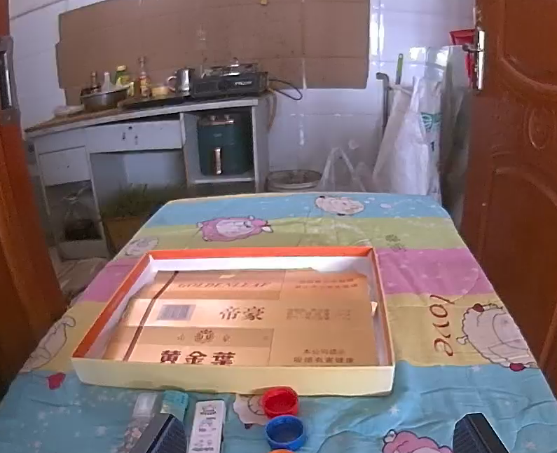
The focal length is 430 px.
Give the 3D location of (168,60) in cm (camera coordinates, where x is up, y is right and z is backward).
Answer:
(94.6, -62.4, -226.5)

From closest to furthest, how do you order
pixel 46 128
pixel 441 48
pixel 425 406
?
pixel 425 406 < pixel 46 128 < pixel 441 48

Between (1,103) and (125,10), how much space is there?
2.189 meters

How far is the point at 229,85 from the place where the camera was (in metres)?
1.800

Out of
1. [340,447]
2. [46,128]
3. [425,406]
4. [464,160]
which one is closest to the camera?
[340,447]

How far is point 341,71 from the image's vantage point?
2217 mm

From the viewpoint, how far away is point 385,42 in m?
2.141

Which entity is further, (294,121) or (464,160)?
(294,121)

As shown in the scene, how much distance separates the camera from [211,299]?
0.492 meters

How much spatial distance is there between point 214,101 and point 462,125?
1.064 meters

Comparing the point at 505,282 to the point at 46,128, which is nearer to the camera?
the point at 505,282

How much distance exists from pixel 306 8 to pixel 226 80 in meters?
0.716

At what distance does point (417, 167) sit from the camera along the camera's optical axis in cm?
160.2

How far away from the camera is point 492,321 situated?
431 mm

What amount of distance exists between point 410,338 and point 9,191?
0.460m

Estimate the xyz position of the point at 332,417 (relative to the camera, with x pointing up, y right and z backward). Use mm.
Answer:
(-153, 42, -323)

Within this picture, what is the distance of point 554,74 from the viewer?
69.4 cm

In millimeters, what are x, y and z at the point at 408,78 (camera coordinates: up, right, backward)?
(828, 675, -2193)

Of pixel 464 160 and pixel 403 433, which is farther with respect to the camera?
pixel 464 160

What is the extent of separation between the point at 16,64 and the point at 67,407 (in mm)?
2804

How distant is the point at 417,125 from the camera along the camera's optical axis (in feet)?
5.111

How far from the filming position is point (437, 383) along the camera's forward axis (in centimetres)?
34.9

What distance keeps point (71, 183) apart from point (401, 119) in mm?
1642
